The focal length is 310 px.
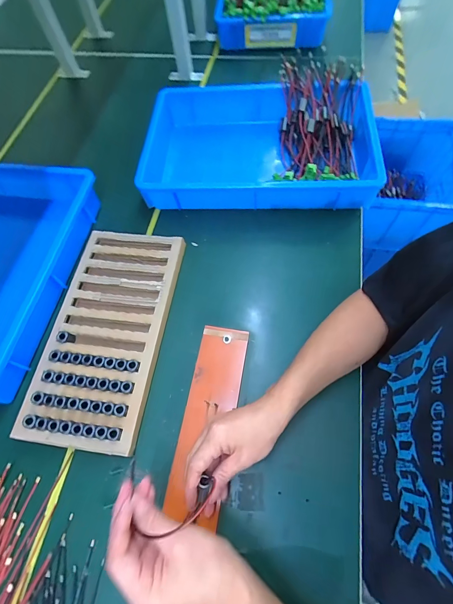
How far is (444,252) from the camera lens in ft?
1.093

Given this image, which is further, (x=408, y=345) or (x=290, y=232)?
(x=290, y=232)

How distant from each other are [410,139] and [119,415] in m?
1.244

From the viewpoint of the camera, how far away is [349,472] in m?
0.403

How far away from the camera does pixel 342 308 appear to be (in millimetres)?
438

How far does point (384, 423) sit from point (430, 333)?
4.81 inches

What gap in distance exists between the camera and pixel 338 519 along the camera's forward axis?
0.385 m

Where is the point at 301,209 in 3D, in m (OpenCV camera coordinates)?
(0.142, -0.174, 0.589)

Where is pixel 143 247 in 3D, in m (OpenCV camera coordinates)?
(-0.149, -0.098, 0.561)

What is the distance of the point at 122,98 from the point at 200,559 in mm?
853

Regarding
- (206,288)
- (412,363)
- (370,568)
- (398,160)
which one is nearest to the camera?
(412,363)

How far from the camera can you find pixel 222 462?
36.9cm

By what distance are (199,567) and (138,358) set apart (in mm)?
267

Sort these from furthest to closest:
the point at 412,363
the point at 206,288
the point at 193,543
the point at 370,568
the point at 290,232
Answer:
the point at 290,232
the point at 206,288
the point at 370,568
the point at 412,363
the point at 193,543

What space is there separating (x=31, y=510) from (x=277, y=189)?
1.945 feet

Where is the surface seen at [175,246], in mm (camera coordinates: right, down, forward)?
(-91, -99, 560)

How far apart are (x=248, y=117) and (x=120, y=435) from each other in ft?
2.166

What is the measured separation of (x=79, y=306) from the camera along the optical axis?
1.716 ft

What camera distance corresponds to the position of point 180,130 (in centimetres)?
65.5

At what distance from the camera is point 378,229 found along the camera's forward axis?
100.3 centimetres

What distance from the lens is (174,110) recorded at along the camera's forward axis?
0.635 meters

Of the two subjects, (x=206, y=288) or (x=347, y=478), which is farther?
(x=206, y=288)

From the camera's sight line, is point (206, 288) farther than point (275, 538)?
Yes
